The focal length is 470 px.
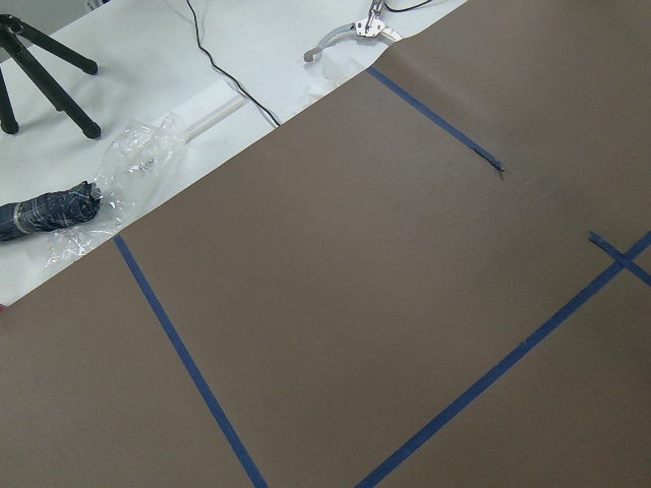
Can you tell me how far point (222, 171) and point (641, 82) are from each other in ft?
1.722

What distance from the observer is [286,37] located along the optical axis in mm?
879

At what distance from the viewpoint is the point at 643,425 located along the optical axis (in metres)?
0.396

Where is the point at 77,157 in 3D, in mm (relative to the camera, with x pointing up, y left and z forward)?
(156, 432, 822)

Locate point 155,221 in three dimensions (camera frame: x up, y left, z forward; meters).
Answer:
(0.032, 0.211, 0.584)

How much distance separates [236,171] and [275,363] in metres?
0.256

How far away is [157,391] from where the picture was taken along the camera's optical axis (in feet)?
1.571

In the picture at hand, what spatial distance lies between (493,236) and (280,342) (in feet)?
0.821

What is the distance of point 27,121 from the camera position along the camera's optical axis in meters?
0.887

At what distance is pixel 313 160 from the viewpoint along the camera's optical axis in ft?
1.939

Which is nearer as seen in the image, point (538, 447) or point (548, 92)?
point (538, 447)

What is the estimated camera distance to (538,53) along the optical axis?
0.618 metres

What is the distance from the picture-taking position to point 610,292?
0.454 meters

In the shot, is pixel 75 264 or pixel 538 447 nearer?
pixel 538 447

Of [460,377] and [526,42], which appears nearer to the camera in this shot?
[460,377]

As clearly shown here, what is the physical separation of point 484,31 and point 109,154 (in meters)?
0.603

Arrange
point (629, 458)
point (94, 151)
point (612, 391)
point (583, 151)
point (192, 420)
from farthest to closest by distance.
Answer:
point (94, 151) → point (583, 151) → point (192, 420) → point (612, 391) → point (629, 458)

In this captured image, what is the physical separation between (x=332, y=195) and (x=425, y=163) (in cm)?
11.8

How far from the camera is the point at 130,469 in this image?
17.55 inches

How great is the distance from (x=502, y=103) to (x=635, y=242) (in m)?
0.227

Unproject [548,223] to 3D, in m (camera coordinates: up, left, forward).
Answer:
(0.025, -0.235, 0.499)

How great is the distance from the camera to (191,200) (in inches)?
23.25

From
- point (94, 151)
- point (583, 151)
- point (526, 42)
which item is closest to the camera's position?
point (583, 151)
